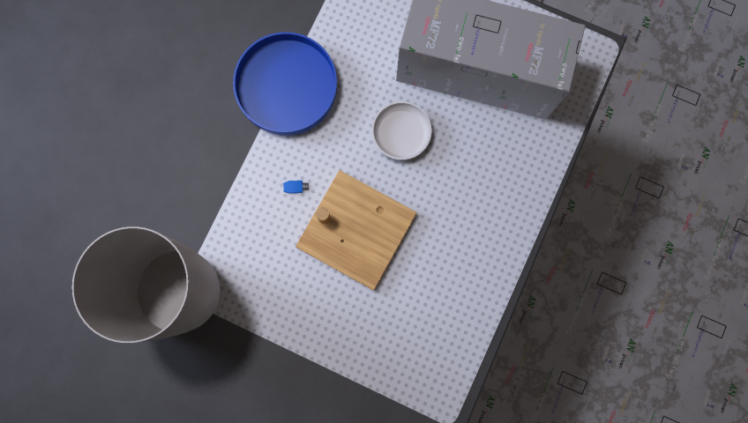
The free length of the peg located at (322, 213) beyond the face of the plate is 0.04m.
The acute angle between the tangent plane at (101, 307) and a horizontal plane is 89 degrees.
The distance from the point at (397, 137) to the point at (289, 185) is 0.14m.
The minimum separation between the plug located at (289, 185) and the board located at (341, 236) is 0.02m.
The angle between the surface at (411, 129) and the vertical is 90 degrees.
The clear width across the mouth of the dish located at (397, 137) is 0.07m.
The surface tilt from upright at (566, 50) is 90 degrees.
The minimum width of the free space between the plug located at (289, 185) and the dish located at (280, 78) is 0.05m.
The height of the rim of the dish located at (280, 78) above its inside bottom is 0.02m.
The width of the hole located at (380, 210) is 0.01m.
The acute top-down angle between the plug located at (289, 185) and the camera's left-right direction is 3 degrees.
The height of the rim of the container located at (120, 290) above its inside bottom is 0.17m.
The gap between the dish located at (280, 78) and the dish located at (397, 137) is 0.05m.
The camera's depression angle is 82 degrees.
